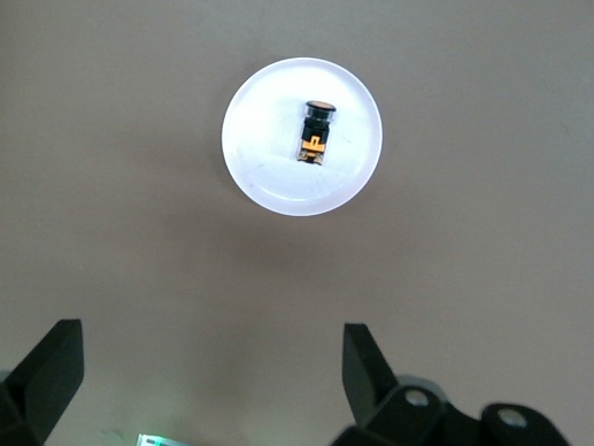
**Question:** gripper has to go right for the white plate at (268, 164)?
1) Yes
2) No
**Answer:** 1

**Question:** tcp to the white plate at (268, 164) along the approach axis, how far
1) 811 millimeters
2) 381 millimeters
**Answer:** 2

